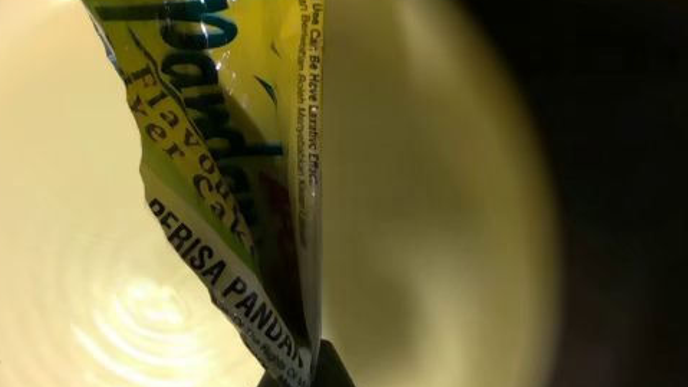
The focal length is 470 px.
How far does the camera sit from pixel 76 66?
4.57 inches

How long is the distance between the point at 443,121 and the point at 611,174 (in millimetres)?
49

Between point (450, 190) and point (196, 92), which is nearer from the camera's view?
point (196, 92)

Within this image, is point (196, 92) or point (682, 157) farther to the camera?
point (682, 157)

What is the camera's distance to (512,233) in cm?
13.4

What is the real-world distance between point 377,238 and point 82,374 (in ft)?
0.305

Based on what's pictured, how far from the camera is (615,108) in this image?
0.132 m

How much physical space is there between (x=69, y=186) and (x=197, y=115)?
0.055m

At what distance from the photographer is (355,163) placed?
126mm

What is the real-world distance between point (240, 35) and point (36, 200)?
2.94 inches

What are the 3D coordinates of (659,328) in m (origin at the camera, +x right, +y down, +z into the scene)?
(0.089, 0.039, 0.140)

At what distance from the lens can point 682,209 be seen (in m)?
0.136

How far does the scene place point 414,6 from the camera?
0.401 ft

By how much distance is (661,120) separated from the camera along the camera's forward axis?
13.3cm

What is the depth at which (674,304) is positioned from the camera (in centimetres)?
13.9

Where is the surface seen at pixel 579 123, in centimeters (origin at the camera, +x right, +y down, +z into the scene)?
(6.2, -1.9, 13.1)

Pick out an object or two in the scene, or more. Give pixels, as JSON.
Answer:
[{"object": "snack wrapper", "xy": [236, 184]}]
